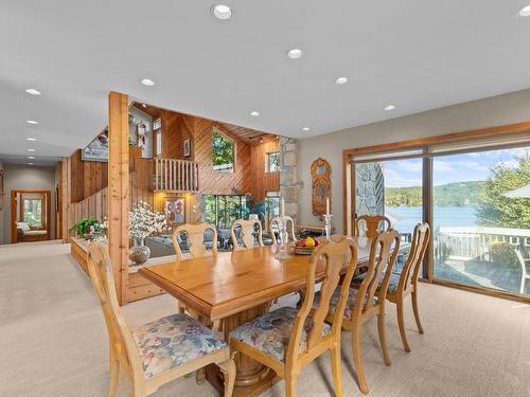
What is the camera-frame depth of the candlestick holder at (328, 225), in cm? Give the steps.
Opposite edges: (328, 212), (328, 238)
Real size parallel to the image plane ≈ 24.6 cm
Size in pixels = 238 − 212 = 26 px
Focal length ≈ 270 px
Depth = focal length × real size / size in pixels = 270 × 24.6 / 26 = 255.5 cm
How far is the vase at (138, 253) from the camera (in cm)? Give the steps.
Opposite edges: (139, 237), (139, 265)
Real size parallel to the image plane ≈ 35.9 cm
Size in pixels = 265 − 237 = 28 px
Depth = focal length × real size / size in pixels = 270 × 35.9 / 28 = 346.2 cm
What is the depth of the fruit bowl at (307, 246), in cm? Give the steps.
Opposite edges: (293, 251), (319, 242)
Real size parallel to the image plane ≈ 24.2 cm
Size in pixels = √((319 − 293)² + (251 − 242)²) = 28 px
Depth = focal length × real size / size in pixels = 270 × 24.2 / 28 = 233.4 cm
